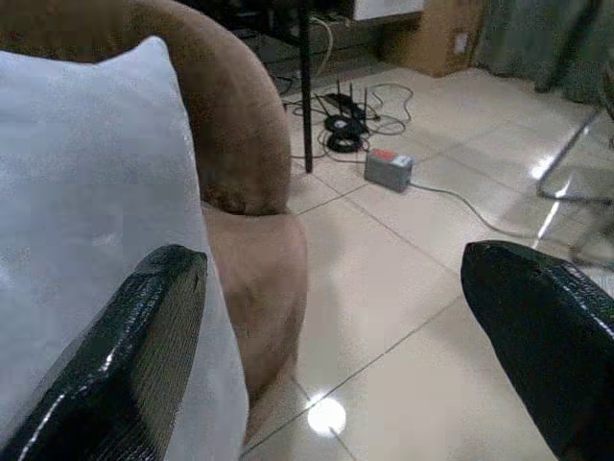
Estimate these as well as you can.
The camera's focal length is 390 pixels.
The spot at pixel [570, 434] and the spot at pixel [204, 33] differ in depth, and the closer of them is the spot at pixel [570, 434].
The estimated depth of the spot at pixel [137, 304] from the camera is 6.9 cm.
From the viewpoint of this photo, the spot at pixel [155, 327] is 6.8 cm away.
Given the spot at pixel [412, 186] and the spot at pixel [222, 142], the farther one from the lens is the spot at pixel [412, 186].
Measured from the camera, the spot at pixel [264, 241] is 62.1 cm away.
The distance of the spot at pixel [155, 327] from the spot at pixel [264, 241] is about 55.5 cm.
